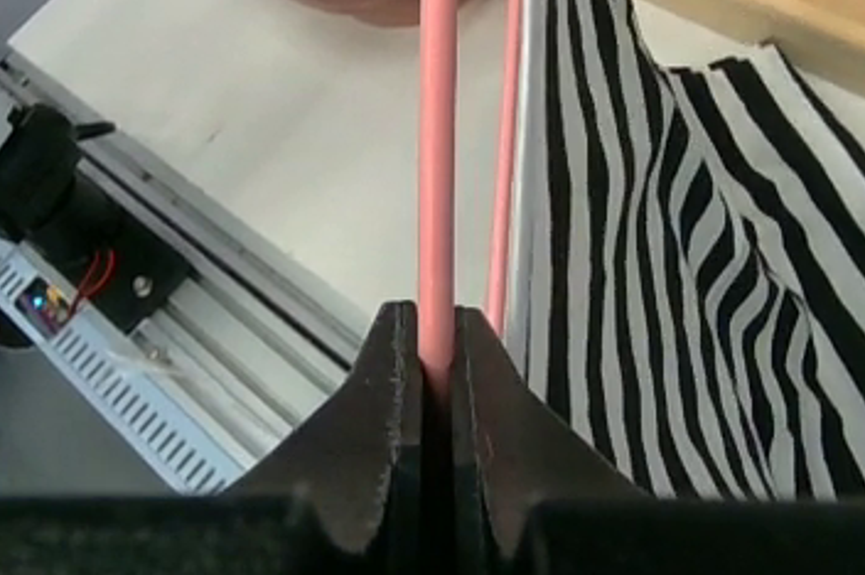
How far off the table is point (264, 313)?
Its height is 0.0 centimetres.
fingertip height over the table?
The tips are 43.5 centimetres up.
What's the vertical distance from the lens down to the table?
The camera is at 56.7 centimetres.
